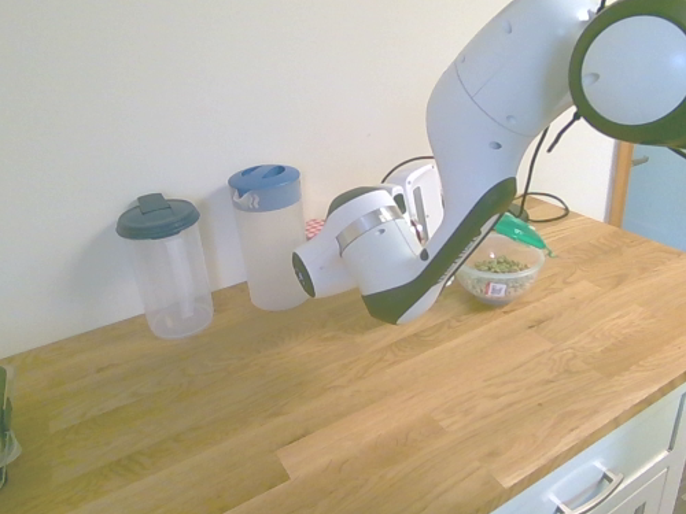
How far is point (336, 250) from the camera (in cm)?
68.8
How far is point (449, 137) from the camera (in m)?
0.518
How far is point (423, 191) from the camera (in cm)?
82.5
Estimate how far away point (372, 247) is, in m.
0.655
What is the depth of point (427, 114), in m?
0.541
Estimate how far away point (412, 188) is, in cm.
81.1
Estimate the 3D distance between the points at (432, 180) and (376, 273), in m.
0.243
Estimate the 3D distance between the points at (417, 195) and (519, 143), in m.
0.321
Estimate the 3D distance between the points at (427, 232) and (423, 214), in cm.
3.0
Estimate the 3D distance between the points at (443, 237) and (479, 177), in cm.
8.4
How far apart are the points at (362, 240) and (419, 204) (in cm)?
19.3
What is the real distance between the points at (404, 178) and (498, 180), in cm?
28.1
